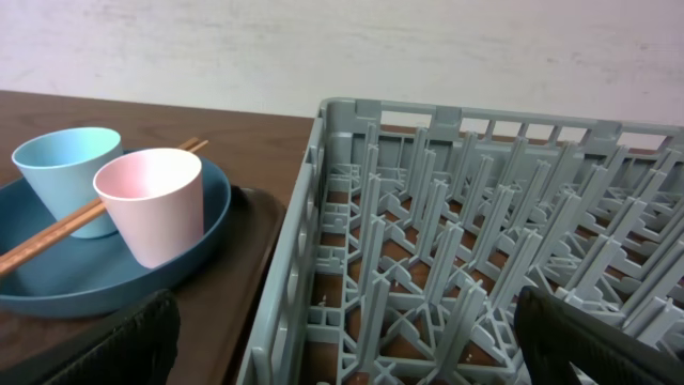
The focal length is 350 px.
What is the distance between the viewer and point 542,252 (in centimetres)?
30.3

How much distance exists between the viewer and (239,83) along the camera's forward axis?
585mm

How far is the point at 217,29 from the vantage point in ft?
1.770

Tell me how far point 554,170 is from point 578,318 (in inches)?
13.55

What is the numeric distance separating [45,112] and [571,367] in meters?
0.732

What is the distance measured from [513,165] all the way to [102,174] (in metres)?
0.387

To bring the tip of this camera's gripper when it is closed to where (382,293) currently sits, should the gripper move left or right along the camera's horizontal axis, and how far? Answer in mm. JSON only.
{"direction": "right", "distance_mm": 24}

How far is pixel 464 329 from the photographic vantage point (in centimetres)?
20.3

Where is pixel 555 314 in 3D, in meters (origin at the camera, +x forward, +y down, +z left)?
(0.078, 0.028, -0.049)

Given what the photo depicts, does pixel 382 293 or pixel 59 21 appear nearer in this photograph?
pixel 382 293

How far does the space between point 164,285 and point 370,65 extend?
43.8 centimetres

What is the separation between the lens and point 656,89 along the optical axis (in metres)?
0.536

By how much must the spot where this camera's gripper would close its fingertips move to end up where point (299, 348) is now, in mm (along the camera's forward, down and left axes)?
(133, 69, 26)

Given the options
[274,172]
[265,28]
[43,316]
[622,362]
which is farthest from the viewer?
[265,28]

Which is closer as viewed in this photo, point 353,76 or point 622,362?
point 622,362

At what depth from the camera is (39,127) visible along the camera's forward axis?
0.512 metres

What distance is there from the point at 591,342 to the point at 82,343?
97mm

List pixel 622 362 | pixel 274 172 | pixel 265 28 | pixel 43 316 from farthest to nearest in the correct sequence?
pixel 265 28, pixel 274 172, pixel 43 316, pixel 622 362

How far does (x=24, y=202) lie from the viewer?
313 mm

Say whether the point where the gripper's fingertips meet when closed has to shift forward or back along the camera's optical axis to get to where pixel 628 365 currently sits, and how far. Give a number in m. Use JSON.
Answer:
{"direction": "back", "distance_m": 0.035}

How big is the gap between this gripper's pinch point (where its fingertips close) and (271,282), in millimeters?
84

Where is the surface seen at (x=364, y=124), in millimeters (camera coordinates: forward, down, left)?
(411, -78, -31)

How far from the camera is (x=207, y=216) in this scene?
1.083ft

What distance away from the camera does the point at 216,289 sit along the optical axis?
286 millimetres

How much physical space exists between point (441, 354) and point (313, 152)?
178mm

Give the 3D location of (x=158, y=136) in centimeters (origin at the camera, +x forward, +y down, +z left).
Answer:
(51.4, -8.1, 26.8)

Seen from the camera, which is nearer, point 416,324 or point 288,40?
point 416,324
